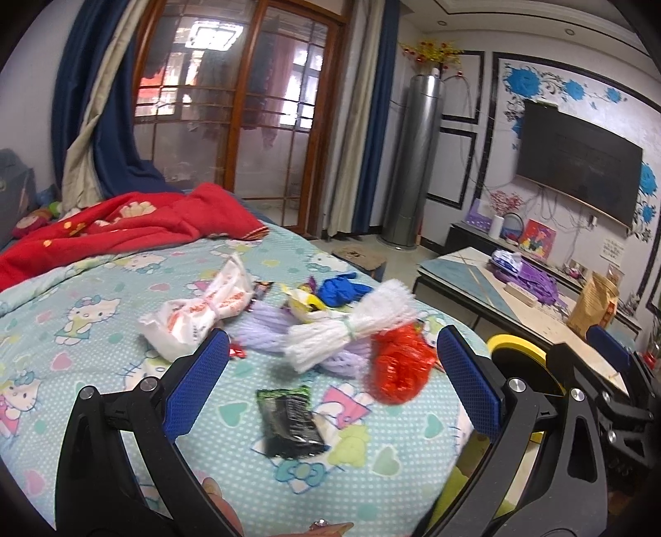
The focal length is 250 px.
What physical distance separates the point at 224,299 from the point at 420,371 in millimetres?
225

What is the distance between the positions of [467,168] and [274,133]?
5.946ft

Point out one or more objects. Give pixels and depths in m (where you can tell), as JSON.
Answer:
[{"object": "yellow wrapper", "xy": [304, 304], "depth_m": 0.279}, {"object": "Hello Kitty bedsheet", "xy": [83, 331]}, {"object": "blue bag", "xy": [341, 289], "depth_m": 0.386}, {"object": "white foam net", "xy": [351, 326]}, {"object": "black-green wrapper", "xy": [289, 417], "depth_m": 0.182}, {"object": "white printed bag", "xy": [203, 312], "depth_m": 0.245}]

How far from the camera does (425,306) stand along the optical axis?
0.42 metres

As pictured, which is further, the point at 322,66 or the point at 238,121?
the point at 322,66

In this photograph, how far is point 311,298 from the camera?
11.70 inches

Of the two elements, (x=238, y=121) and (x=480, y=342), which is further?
(x=238, y=121)

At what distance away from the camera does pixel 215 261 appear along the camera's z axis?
453 mm

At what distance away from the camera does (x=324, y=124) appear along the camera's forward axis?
202.3cm

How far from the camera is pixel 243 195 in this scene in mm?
1909

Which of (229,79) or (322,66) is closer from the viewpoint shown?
(229,79)

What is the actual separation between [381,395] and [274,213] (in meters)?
2.10

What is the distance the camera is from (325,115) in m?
1.99

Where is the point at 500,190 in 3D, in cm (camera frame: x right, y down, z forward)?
(155.5, -66.4, 188.1)

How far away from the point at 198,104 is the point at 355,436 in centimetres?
193.4

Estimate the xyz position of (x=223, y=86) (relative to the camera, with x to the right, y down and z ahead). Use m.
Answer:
(-0.761, -1.254, 1.372)

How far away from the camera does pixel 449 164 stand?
2.23 meters

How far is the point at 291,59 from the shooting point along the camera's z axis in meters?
1.58
